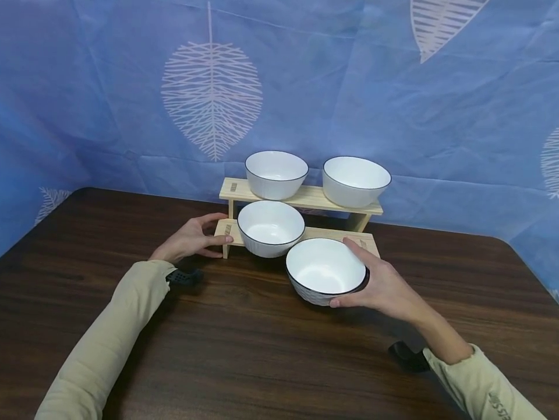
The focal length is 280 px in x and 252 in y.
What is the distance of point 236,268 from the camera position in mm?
508

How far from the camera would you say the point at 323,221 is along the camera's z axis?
2.126 ft

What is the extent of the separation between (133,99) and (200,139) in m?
0.129

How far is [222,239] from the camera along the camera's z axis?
1.567 feet

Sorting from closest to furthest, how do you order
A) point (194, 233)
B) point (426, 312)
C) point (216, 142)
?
point (426, 312) < point (194, 233) < point (216, 142)

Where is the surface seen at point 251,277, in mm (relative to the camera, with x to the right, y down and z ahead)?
(-49, 134, 492)

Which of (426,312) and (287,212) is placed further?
(287,212)

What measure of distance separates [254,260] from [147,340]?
22.9cm

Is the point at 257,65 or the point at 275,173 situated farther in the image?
the point at 275,173

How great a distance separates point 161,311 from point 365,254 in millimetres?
326

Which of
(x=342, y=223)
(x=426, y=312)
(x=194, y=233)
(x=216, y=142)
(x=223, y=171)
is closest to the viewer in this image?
(x=426, y=312)

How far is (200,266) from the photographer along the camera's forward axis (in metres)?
0.506

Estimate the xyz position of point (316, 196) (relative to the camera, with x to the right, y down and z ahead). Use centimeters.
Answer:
(6.8, -2.9, 53.1)

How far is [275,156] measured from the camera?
2.029 feet

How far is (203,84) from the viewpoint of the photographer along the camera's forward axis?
42.9 centimetres

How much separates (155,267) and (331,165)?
348mm

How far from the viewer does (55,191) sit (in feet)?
1.780

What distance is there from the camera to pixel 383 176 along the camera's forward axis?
50.0cm

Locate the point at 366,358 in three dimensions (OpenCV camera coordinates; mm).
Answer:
(122, 232, 410)

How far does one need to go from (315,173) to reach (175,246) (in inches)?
12.45

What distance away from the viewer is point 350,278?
17.64 inches

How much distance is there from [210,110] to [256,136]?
3.83 inches

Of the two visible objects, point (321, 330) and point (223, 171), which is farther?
point (223, 171)
